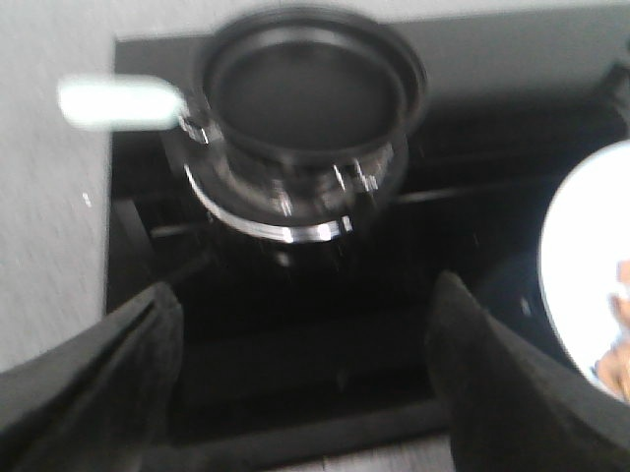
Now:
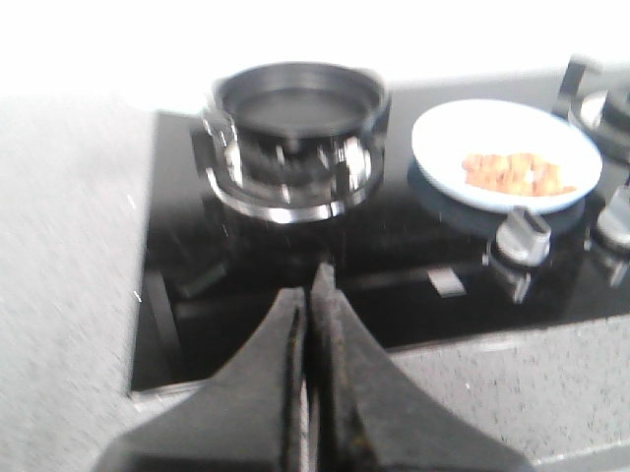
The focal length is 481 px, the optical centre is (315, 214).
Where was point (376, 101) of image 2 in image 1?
[414, 91]
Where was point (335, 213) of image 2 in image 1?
[350, 230]
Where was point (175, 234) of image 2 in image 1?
[146, 260]
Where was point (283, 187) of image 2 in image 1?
[284, 195]
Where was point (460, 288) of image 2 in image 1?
hidden
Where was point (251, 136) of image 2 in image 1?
[245, 147]
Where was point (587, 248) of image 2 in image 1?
out of view
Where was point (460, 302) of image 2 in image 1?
hidden
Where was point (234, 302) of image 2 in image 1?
[224, 377]
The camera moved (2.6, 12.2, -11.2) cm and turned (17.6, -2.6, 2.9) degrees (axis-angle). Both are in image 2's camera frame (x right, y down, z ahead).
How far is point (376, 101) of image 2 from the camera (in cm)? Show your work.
In image 1: (414, 91)
Lens distortion: small
Corrected for the turn = (414, 91) rotated by (-17.6, 2.6, -2.9) degrees = (431, 236)
Shift in y = 236 - 101 = 135 px
Pixels from centre = 236 - 214 = 22 px
Depth = (focal length · move down - pixels from centre · move ahead) / shift = (481 · 12.2 - 22 · (-11.2)) / 135 = (5868.2 - (-246.4)) / 135 = 6114.6 / 135 = 45.3 cm
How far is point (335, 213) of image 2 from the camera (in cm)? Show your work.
In image 1: (350, 230)
Lens distortion: small
Corrected for the turn = (350, 230) rotated by (-17.6, 2.6, -2.9) degrees = (380, 382)
Shift in y = 382 - 213 = 169 px
Pixels from centre = 382 - 214 = 168 px
Depth = (focal length · move down - pixels from centre · move ahead) / shift = (481 · 12.2 - 168 · (-11.2)) / 169 = (5868.2 - (-1881.6)) / 169 = 7749.8 / 169 = 45.9 cm
